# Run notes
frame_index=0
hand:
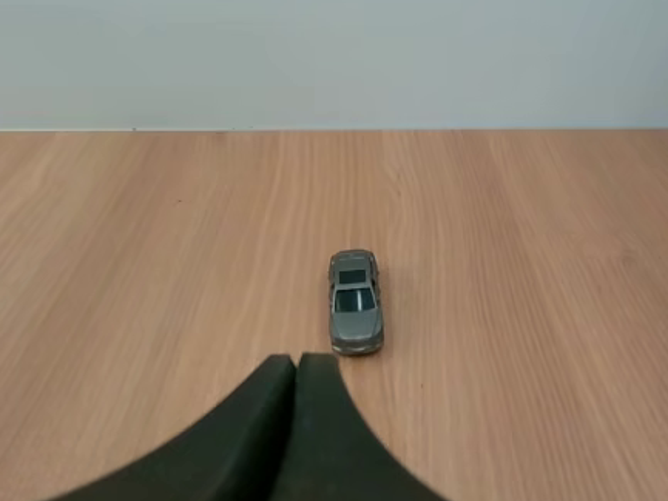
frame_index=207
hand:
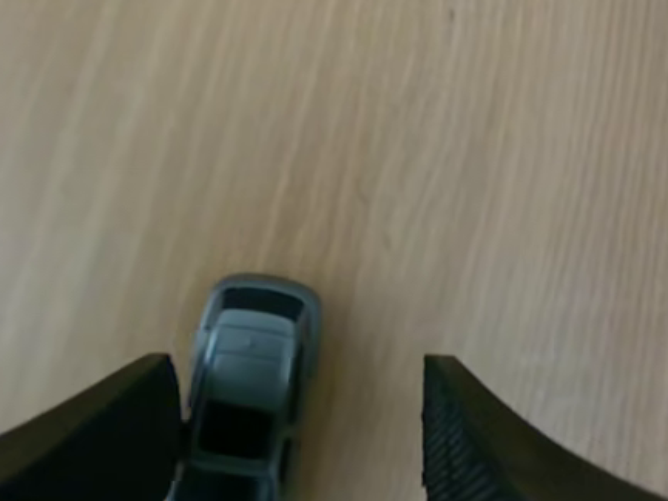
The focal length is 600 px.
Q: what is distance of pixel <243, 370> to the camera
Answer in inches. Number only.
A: 4.9
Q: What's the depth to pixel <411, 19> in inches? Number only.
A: 6.2
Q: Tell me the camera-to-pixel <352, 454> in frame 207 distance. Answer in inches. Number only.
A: 5.8
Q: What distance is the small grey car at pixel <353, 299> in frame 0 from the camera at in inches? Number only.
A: 11.8
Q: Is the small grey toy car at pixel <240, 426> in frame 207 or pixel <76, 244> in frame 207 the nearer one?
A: small grey toy car at pixel <240, 426> in frame 207
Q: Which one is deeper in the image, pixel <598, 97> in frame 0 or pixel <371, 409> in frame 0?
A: pixel <598, 97> in frame 0
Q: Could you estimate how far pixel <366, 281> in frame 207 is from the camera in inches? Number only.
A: 5.9
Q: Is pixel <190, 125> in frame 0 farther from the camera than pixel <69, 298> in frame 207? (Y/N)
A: Y
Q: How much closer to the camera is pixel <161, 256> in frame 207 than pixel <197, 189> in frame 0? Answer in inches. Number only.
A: 10.7
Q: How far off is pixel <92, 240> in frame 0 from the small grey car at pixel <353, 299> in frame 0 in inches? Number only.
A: 7.0
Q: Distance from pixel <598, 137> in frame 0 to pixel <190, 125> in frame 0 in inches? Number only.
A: 13.0
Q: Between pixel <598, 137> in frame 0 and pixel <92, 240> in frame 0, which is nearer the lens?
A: pixel <92, 240> in frame 0
